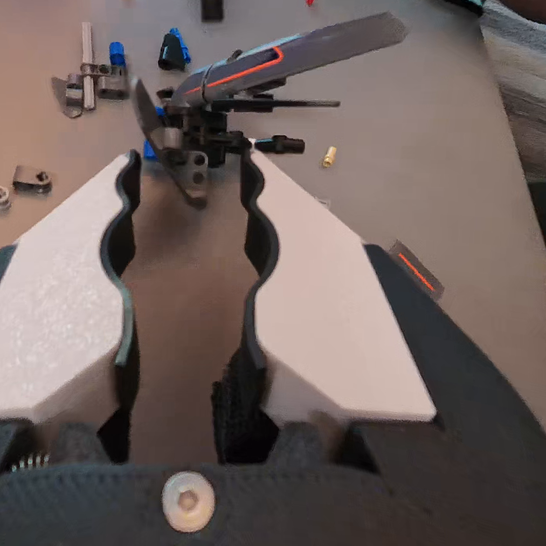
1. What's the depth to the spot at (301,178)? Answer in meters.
around 0.236m
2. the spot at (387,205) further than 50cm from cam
nope
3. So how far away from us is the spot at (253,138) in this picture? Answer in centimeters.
around 23.0cm
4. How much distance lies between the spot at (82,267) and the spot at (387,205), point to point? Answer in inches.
around 8.1in
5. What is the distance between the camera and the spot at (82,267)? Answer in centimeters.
around 8.2cm
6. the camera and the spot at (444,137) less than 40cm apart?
yep
